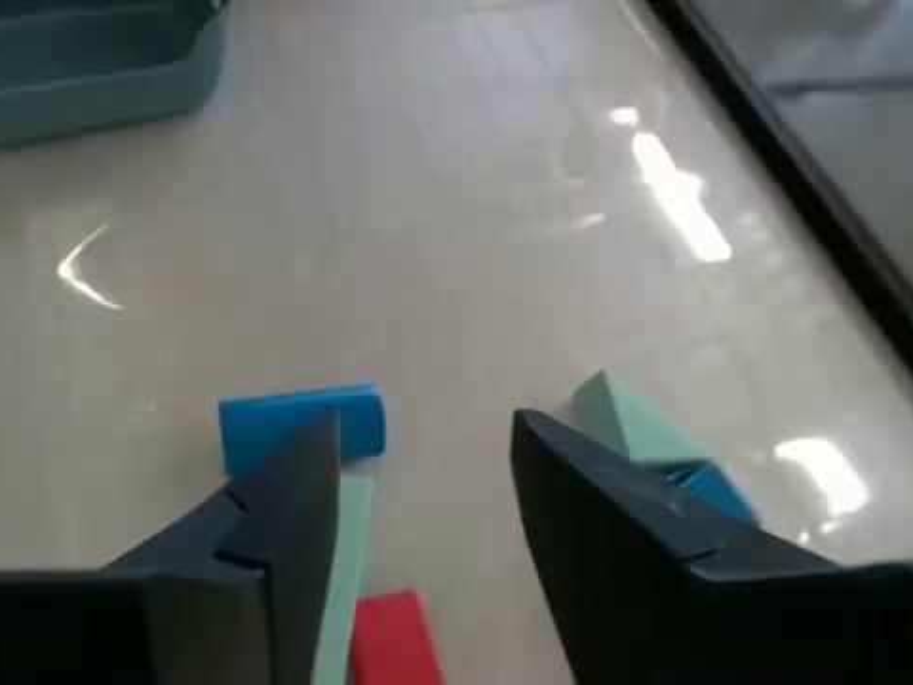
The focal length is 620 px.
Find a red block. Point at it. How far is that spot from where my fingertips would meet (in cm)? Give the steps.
Where the fingertips would meet: pixel (443, 442), depth ≈ 10.9 cm
Red block: pixel (396, 638), depth ≈ 21.7 cm
Ahead = object depth − fingertip depth = 21.7 − 10.9 = 10.8 cm
Right of the fingertips ≈ -0.6 cm
Down from the fingertips ≈ 8.7 cm
Distance = √(ahead² + right² + down²) = √(10.8² + (-0.6)² + 8.7²) = 13.9 cm
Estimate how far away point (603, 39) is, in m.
0.432
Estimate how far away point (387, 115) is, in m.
0.354
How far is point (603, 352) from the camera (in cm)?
30.7
